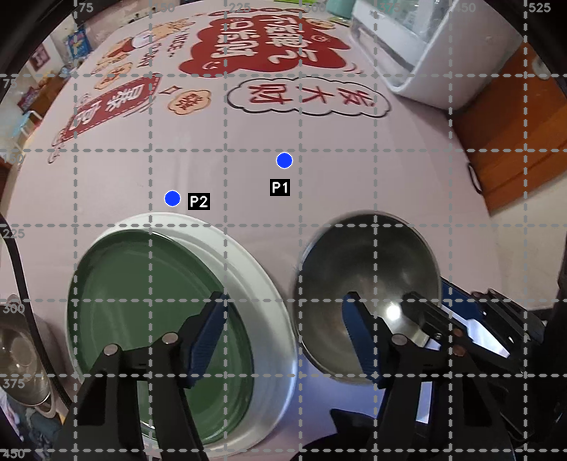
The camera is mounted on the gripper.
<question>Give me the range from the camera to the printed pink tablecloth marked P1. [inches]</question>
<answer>Close to 8 in.</answer>
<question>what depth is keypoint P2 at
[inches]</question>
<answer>It's 7 in away.</answer>
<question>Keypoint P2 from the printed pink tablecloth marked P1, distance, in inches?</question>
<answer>I get 4 in.</answer>
